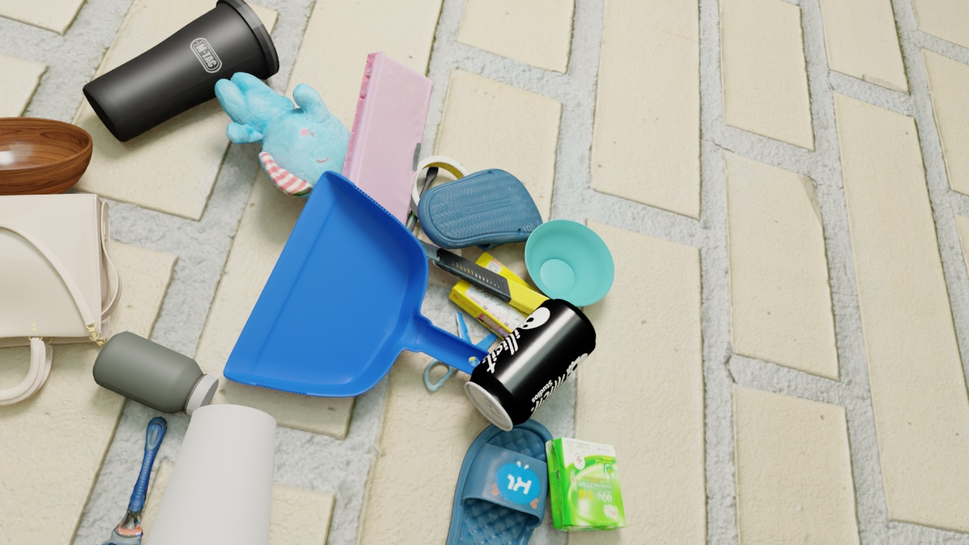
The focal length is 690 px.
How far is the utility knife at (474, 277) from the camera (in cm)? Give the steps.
Opposite edges: (417, 241), (542, 303)
Actual size parallel to the image plane ~ 16.8 cm
Size in the image = sqrt((542 - 417)**2 + (303 - 241)**2) = 140 px
Depth = focal length * actual size / size in the image = 690 * 16.8 / 140 = 82.8 cm
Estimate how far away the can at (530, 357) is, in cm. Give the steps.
Opposite edges: (481, 413), (582, 312)
Actual size parallel to the image plane ~ 16.1 cm
Size in the image = sqrt((582 - 481)**2 + (413 - 312)**2) = 143 px
Depth = focal length * actual size / size in the image = 690 * 16.1 / 143 = 77.7 cm
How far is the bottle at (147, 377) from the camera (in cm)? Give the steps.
Opposite edges: (99, 352), (211, 400)
Actual size parallel to the image plane ~ 12.3 cm
Size in the image = sqrt((211 - 99)**2 + (400 - 352)**2) = 122 px
Depth = focal length * actual size / size in the image = 690 * 12.3 / 122 = 69.6 cm
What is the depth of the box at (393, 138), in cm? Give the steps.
Opposite edges: (372, 53), (404, 223)
Actual size parallel to the image plane ~ 21.0 cm
Size in the image = sqrt((404 - 372)**2 + (223 - 53)**2) = 173 px
Depth = focal length * actual size / size in the image = 690 * 21.0 / 173 = 83.8 cm
